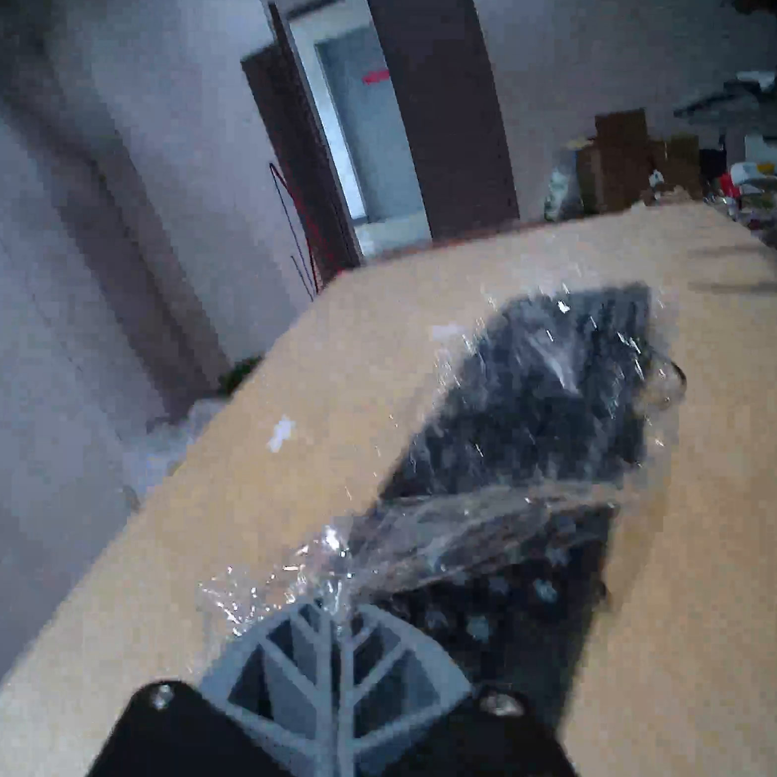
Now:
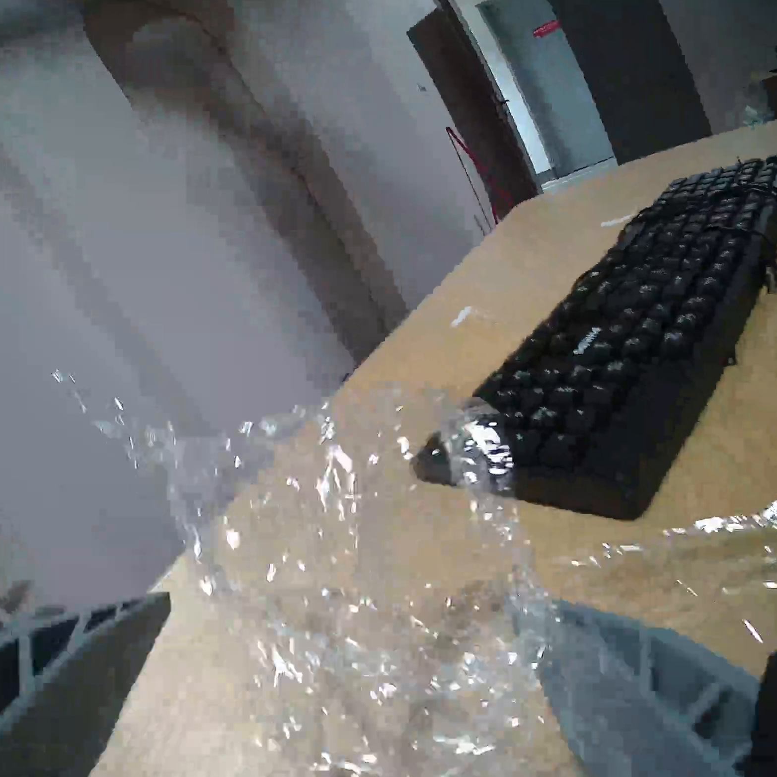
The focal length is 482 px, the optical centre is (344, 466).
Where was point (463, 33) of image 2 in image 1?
[296, 70]
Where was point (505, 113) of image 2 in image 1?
[327, 157]
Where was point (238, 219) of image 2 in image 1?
[32, 233]
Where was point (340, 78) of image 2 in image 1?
[163, 95]
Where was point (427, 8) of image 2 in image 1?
[265, 40]
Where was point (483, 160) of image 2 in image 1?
[301, 198]
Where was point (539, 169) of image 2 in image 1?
[354, 215]
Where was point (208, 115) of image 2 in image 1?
[13, 116]
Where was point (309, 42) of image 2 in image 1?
[136, 53]
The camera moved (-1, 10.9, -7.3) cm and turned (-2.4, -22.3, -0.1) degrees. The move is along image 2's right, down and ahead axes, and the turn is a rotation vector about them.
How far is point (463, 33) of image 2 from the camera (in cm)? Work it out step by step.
Match in image 1: (296, 70)
Lens distortion: too large to triangulate
Depth ≈ 323.1 cm
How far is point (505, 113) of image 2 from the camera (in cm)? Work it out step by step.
Match in image 1: (327, 157)
Lens distortion: too large to triangulate
Depth ≈ 349.7 cm
